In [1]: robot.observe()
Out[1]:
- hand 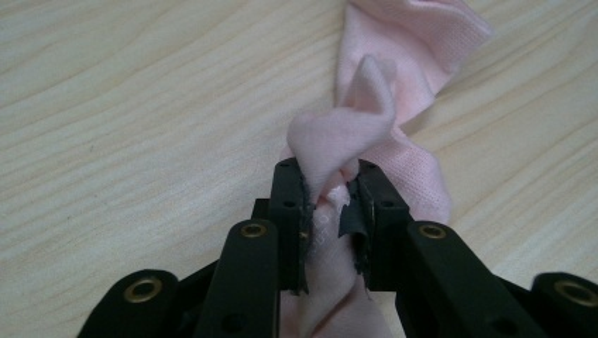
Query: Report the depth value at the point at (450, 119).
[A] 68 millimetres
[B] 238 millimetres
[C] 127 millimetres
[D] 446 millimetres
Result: [C]
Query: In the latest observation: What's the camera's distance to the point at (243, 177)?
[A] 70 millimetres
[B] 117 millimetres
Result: [B]
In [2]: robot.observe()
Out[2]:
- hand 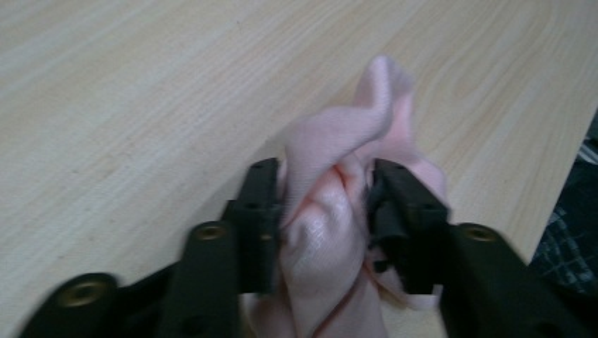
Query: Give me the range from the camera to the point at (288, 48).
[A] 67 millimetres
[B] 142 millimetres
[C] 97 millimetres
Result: [B]
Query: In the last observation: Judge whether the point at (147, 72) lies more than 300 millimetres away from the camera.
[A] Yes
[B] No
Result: [B]
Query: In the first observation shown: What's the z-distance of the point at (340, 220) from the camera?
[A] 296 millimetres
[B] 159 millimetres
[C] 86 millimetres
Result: [C]
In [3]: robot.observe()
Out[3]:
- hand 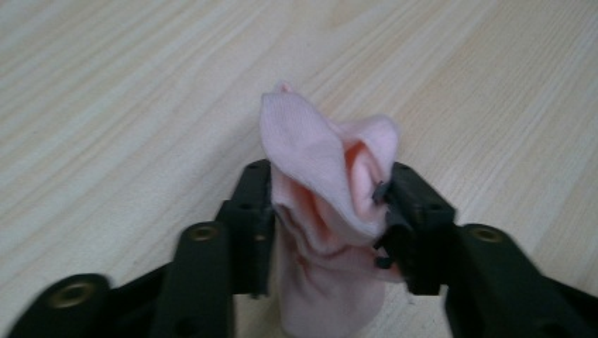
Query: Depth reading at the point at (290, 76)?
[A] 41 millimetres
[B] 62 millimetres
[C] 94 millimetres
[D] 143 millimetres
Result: [D]
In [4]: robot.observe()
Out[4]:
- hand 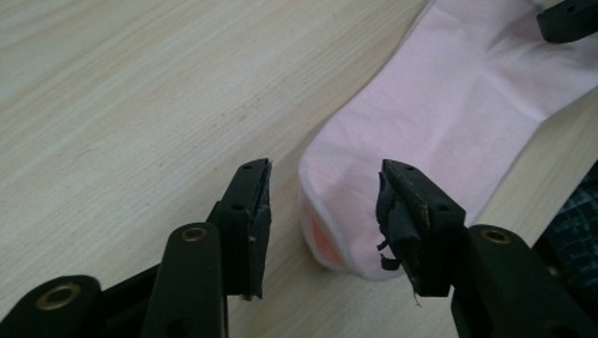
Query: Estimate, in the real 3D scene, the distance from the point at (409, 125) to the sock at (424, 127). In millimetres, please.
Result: 8 millimetres
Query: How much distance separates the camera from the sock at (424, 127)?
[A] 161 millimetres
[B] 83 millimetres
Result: [A]
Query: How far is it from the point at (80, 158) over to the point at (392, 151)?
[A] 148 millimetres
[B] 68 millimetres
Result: [A]
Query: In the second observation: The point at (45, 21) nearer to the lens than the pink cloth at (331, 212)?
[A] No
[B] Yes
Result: [A]
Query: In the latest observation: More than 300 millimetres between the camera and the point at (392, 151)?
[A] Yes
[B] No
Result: [B]
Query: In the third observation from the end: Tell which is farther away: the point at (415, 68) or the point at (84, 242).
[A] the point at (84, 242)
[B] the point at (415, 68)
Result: [B]
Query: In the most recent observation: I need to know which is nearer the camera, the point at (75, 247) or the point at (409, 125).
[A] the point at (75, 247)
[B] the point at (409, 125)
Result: [A]
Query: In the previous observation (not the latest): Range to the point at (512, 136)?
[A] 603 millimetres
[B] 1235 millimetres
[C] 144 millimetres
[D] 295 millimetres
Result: [C]
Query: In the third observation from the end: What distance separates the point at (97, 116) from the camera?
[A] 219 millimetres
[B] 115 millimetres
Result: [B]
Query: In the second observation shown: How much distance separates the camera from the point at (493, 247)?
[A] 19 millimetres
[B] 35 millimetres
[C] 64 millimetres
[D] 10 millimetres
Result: [C]
